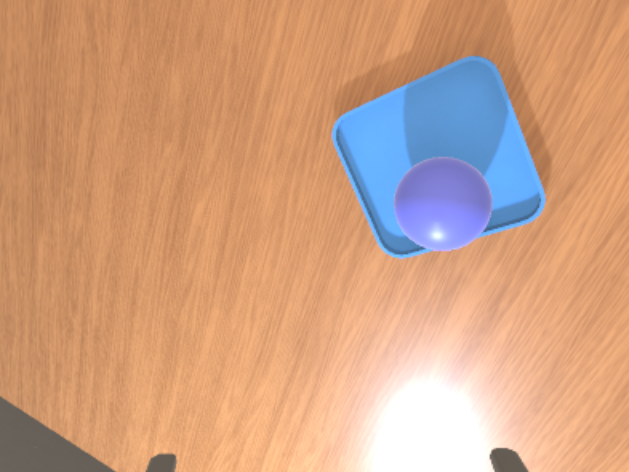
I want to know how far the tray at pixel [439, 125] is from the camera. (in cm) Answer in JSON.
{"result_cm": 29.2}
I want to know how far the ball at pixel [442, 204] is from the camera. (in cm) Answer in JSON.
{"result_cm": 25.4}
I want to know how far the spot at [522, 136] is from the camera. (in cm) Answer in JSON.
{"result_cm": 27.2}
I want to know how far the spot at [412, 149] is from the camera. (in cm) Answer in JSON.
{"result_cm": 30.3}
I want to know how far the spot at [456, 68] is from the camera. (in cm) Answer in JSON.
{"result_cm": 27.6}
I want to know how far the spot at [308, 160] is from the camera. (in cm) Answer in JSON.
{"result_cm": 33.4}
